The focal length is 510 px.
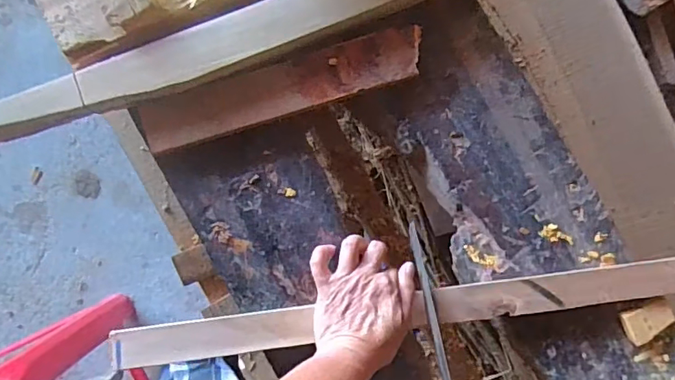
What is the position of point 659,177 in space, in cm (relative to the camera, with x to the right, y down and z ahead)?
(54.2, -2.2, 86.0)

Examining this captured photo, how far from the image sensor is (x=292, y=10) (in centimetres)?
50.5

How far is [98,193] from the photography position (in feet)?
3.757

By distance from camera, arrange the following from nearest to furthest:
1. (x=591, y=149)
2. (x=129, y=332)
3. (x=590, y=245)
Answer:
(x=129, y=332) → (x=590, y=245) → (x=591, y=149)

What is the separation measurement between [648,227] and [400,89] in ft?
1.981

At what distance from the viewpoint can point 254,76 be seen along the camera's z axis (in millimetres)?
519

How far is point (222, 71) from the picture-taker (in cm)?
51.4

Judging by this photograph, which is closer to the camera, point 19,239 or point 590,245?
point 590,245

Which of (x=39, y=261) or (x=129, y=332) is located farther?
(x=39, y=261)

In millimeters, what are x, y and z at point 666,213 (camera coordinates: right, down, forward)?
(563, 41, 875)

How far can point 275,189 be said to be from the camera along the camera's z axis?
0.526m

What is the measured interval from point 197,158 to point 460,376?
1.605 feet

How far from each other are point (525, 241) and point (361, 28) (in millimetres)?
288

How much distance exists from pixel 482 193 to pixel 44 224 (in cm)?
99.9

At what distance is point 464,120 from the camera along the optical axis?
0.558 meters

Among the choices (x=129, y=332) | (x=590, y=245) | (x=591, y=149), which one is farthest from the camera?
(x=591, y=149)

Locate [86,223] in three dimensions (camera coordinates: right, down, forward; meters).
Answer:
(-0.559, 0.074, 1.139)

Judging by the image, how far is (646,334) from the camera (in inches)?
21.24

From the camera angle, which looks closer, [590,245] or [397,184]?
[590,245]

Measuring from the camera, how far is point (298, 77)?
0.526m

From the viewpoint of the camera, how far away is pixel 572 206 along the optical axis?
562 mm

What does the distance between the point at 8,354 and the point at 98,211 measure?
329 mm

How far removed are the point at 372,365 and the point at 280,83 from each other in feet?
0.944
